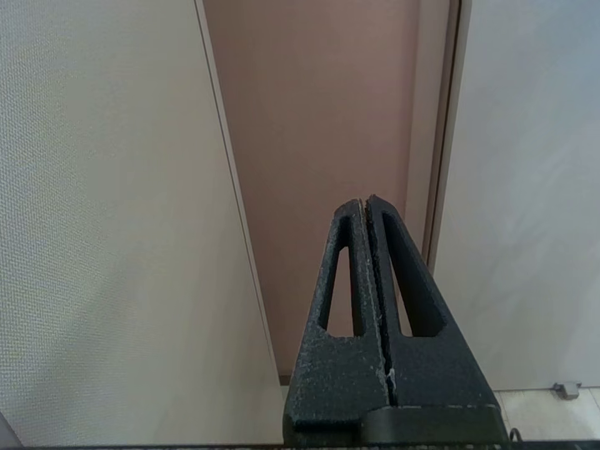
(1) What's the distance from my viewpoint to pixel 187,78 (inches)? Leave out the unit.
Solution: 18.5
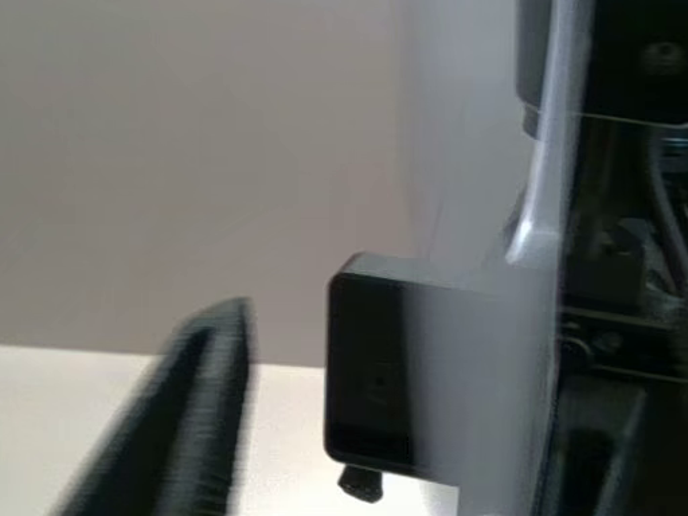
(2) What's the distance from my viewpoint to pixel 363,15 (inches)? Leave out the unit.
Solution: 43.2
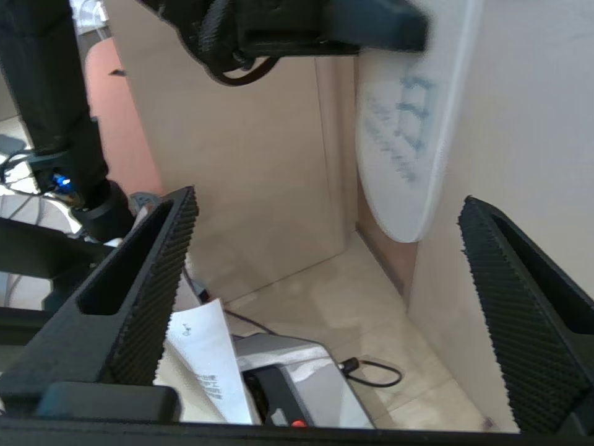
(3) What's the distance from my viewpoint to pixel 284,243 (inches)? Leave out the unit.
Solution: 41.4
